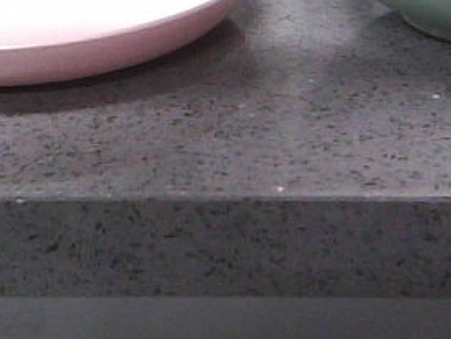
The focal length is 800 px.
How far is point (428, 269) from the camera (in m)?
0.260
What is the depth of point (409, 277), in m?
0.261
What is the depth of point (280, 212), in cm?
25.2
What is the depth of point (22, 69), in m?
0.288
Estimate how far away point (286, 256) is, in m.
0.258
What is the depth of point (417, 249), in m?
0.257
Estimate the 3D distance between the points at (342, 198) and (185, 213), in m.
0.049
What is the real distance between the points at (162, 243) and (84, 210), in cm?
2.7
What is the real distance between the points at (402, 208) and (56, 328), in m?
0.138
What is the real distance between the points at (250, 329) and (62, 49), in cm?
12.2
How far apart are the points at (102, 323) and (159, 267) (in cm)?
5.1
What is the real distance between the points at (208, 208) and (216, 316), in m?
0.062
